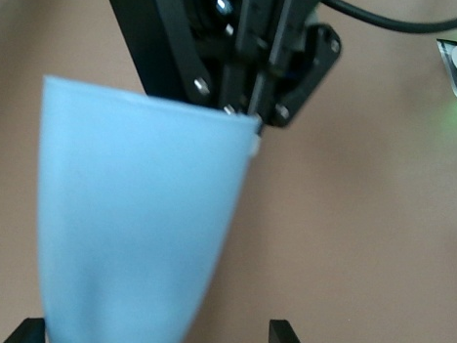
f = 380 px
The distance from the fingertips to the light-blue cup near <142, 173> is 79 millimetres.
